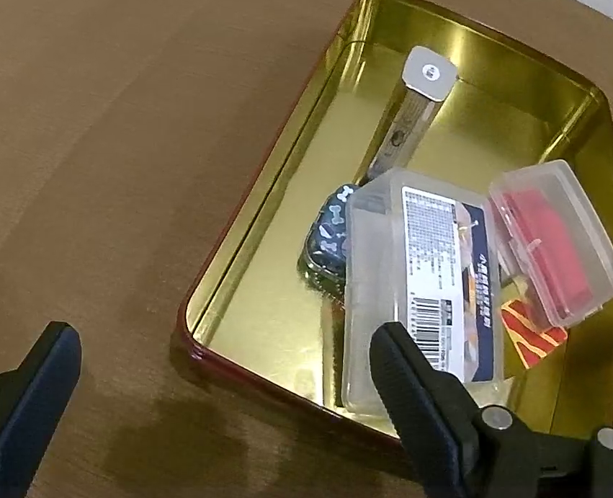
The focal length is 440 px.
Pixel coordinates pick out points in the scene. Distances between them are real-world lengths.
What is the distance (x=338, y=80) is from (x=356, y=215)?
11.1cm

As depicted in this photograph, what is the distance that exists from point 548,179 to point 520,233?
0.03m

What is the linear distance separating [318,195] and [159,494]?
0.15m

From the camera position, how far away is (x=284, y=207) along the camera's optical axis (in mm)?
203

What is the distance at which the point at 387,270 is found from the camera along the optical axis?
0.15m

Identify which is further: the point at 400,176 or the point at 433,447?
the point at 400,176

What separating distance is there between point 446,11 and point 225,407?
0.24 meters

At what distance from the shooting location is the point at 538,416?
0.17 meters

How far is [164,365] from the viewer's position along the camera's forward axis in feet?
0.54

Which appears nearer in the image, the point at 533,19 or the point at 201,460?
the point at 201,460

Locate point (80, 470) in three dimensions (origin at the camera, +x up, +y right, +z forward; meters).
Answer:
(-0.090, -0.084, 0.140)

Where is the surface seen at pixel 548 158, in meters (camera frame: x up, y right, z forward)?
(0.052, 0.154, 0.241)

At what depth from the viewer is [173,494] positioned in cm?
14.2

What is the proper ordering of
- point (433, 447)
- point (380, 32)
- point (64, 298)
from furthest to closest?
point (380, 32) → point (64, 298) → point (433, 447)

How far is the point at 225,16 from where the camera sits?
0.27 meters

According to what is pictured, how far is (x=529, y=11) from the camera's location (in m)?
0.33

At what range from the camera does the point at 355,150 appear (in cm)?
22.3

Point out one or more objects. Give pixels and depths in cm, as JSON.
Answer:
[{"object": "gold tin tray", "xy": [264, 181], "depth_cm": 17.4}]
